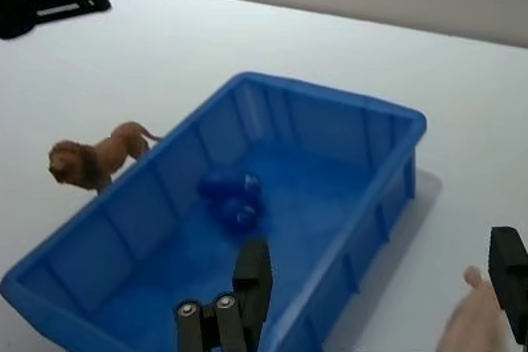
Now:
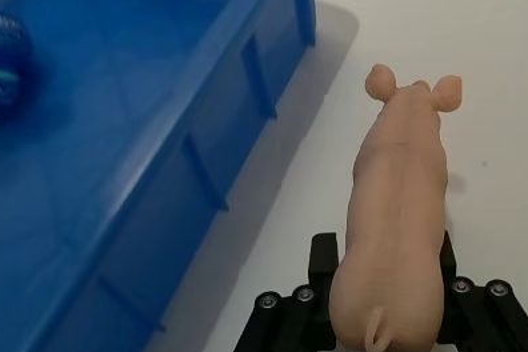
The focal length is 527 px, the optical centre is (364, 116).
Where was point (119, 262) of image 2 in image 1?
[315, 306]
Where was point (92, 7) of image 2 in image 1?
[284, 166]
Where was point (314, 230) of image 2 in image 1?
[407, 309]
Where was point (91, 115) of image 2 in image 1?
[285, 232]
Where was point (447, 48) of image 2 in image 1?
[497, 204]
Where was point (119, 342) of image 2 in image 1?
[307, 351]
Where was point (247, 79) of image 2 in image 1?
[376, 219]
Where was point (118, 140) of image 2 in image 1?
[299, 248]
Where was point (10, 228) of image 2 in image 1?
hidden
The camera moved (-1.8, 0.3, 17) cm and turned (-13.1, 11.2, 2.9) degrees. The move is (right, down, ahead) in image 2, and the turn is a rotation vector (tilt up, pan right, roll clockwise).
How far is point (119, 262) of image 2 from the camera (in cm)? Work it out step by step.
Match in image 1: (315, 306)
Lens distortion: small
With the camera's turn undone = (315, 306) rotated by (13.1, -11.2, -2.9) degrees = (220, 187)
Disparity in x = 220 - 119 = 101 px
Pixels from centre = 220 - 364 = -144 px
Depth = (focal length × move right - pixels from centre × move ahead) / disparity = (527 × (-1.8) - (-144) × 17) / 101 = (-948.6 - (-2448)) / 101 = 1499.4 / 101 = 14.8 cm
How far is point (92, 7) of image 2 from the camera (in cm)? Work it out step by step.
Match in image 1: (284, 166)
Lens distortion: small
With the camera's turn undone = (284, 166) rotated by (13.1, -11.2, -2.9) degrees = (173, 51)
Disparity in x = 173 - 92 = 81 px
Pixels from centre = 173 - 364 = -191 px
Depth = (focal length × move right - pixels from centre × move ahead) / disparity = (527 × (-1.8) - (-191) × 17) / 81 = (-948.6 - (-3247)) / 81 = 2298.4 / 81 = 28.4 cm
